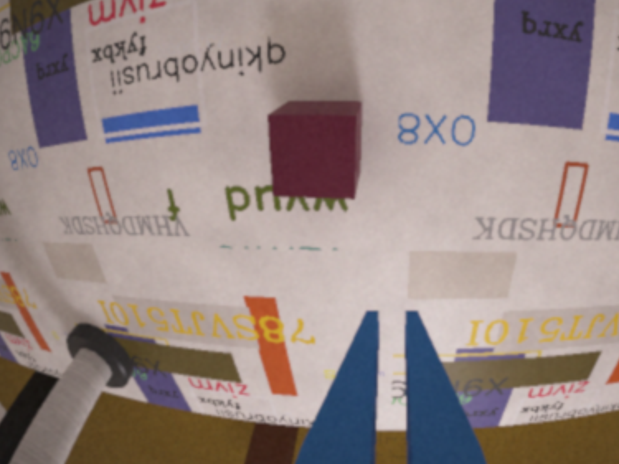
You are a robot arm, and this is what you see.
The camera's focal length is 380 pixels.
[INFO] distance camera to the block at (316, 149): 0.192 meters
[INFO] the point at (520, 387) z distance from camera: 0.313 meters
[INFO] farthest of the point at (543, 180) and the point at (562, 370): the point at (562, 370)
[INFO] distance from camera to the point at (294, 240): 0.274 meters
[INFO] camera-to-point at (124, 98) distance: 0.246 meters
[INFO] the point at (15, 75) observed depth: 0.252 meters
